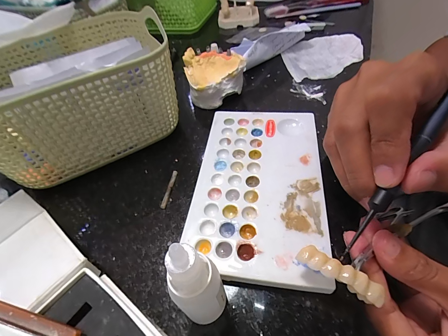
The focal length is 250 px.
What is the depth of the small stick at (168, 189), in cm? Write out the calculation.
Endpoints: (176, 171), (162, 209)
True size ≈ 3.3 cm
Size in pixels = sqrt((176 - 162)^2 + (209 - 171)^2) = 40 px
Depth = focal length * true size / size in pixels = 250 * 3.3 / 40 = 20.6 cm
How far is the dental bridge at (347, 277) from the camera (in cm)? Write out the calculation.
Endpoints: (301, 249), (385, 301)
True size ≈ 5.0 cm
Size in pixels = sqrt((385 - 301)^2 + (301 - 249)^2) = 99 px
Depth = focal length * true size / size in pixels = 250 * 5.0 / 99 = 12.6 cm
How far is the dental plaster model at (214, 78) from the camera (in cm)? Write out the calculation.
Endpoints: (183, 67), (245, 67)
True size ≈ 6.8 cm
Size in pixels = 245 - 183 = 62 px
Depth = focal length * true size / size in pixels = 250 * 6.8 / 62 = 27.4 cm
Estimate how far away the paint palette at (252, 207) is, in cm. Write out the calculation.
Endpoints: (257, 111), (257, 284)
True size ≈ 13.5 cm
Size in pixels = 284 - 111 = 173 px
Depth = focal length * true size / size in pixels = 250 * 13.5 / 173 = 19.5 cm
